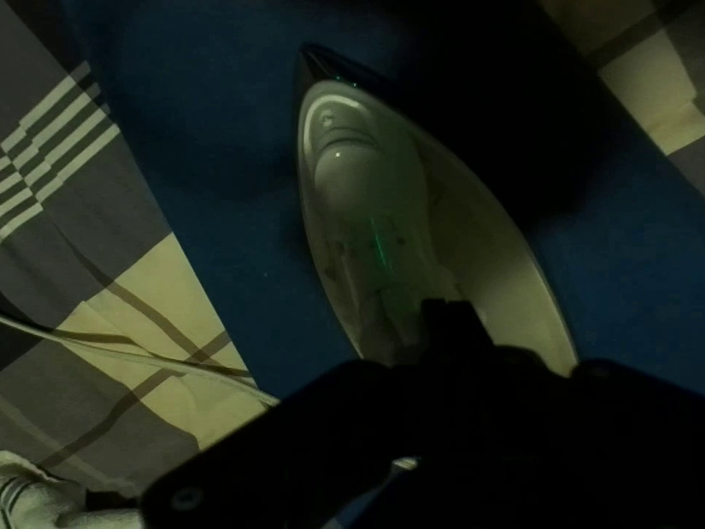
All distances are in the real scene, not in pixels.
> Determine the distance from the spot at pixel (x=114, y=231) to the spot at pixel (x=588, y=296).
They're about 0.286 m apart.
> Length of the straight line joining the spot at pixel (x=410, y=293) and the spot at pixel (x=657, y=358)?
It comes to 0.226 m.
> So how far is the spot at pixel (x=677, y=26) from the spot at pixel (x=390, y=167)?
They're about 0.167 m apart.
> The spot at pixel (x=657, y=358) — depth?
I'd estimate 0.332 m.
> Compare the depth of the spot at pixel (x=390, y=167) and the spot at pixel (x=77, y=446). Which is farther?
That's the spot at pixel (x=77, y=446).
